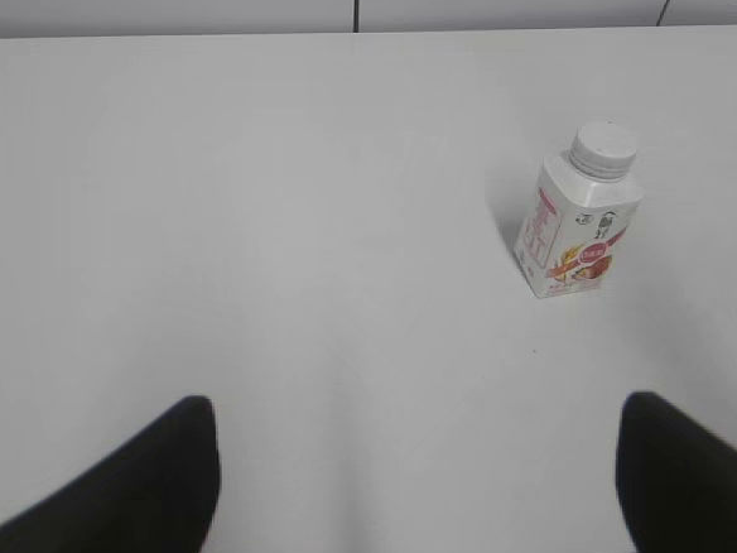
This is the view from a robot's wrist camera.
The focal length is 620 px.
Prompt: Should the camera pan right to bring the cap at (601, 150) to the centre of the shot?
Response: yes

Prompt: If I poke the bottle at (577, 225) on its left side, will it slide toward the centre of the photo?
Response: no

Prompt: Compared with panning right, does panning the camera left carry less or more chance of the cap at (601, 150) blocking the middle of the view?
Response: less

